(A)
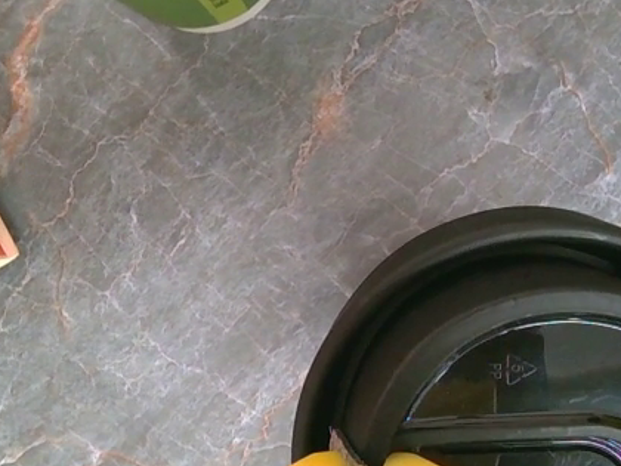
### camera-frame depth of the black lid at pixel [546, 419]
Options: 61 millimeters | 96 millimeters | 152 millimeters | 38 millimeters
96 millimeters

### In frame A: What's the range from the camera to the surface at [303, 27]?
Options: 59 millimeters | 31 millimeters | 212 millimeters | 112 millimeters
212 millimeters

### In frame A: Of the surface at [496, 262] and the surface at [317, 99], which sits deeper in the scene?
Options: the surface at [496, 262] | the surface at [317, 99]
the surface at [317, 99]

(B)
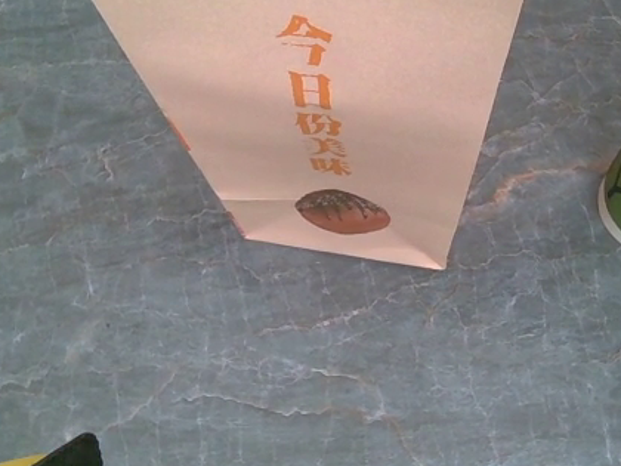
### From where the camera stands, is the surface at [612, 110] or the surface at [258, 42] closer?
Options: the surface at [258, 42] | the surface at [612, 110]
the surface at [258, 42]

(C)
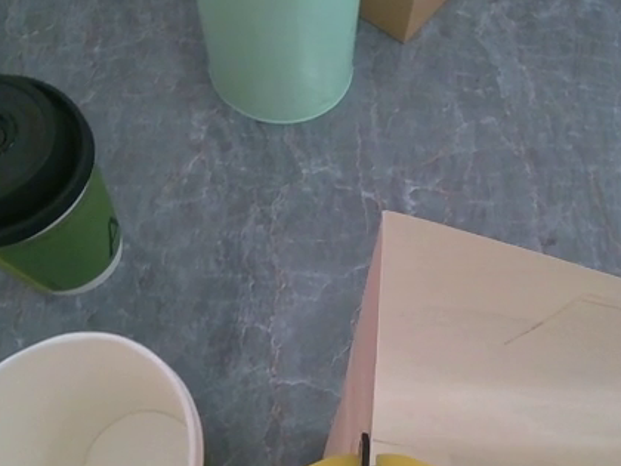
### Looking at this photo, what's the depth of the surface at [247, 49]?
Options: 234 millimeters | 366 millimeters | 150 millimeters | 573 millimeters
366 millimeters

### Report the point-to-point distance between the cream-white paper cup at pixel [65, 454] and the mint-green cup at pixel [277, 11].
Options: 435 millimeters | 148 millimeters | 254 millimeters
254 millimeters

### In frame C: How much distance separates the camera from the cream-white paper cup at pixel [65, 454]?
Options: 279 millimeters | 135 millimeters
279 millimeters

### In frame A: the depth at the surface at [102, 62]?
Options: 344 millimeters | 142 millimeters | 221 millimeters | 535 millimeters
221 millimeters

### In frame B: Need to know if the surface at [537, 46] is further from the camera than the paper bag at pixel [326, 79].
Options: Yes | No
Yes

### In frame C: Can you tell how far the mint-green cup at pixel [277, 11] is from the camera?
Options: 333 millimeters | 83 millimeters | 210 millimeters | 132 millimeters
333 millimeters

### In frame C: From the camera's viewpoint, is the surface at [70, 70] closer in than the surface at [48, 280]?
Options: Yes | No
No

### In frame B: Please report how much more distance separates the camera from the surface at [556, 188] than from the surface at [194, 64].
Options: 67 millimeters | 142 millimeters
142 millimeters

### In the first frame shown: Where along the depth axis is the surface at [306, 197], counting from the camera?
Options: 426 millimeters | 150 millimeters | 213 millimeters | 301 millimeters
213 millimeters

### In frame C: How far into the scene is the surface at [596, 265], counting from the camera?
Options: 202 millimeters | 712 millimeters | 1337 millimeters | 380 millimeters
380 millimeters

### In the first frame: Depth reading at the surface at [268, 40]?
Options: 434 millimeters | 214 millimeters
214 millimeters

